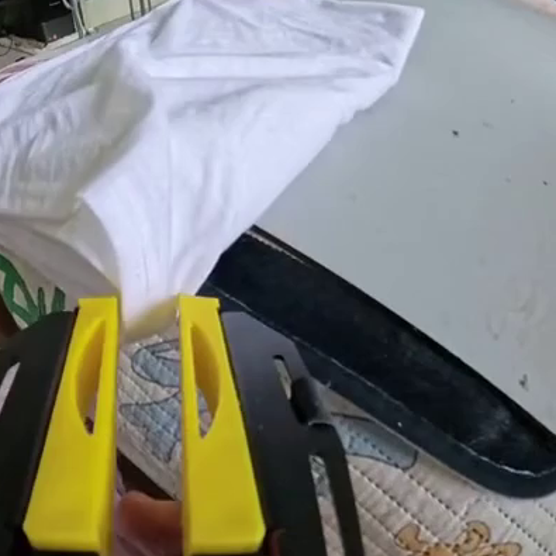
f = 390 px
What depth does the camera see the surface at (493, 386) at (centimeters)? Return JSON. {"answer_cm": 17.4}
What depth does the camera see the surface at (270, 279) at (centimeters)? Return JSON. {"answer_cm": 19.7}
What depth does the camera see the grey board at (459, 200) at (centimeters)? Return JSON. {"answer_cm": 25.4}
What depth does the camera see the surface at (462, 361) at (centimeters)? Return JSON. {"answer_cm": 17.9}
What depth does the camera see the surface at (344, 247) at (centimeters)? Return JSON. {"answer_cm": 21.3}
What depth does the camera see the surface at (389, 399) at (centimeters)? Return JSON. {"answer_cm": 16.9}
